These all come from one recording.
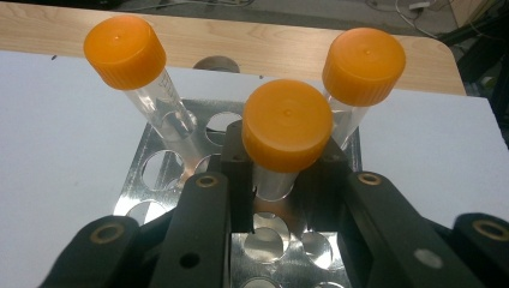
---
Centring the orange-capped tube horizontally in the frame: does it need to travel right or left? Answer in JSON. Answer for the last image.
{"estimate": "left"}
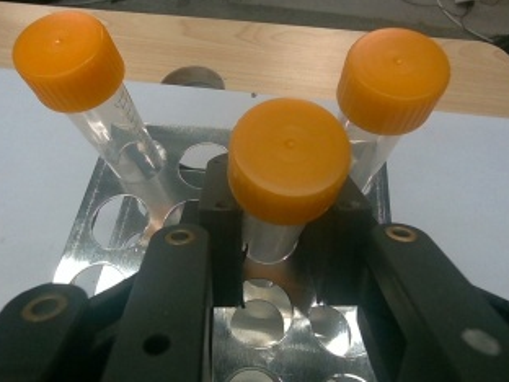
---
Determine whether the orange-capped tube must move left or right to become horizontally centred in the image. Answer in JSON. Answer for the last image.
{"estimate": "left"}
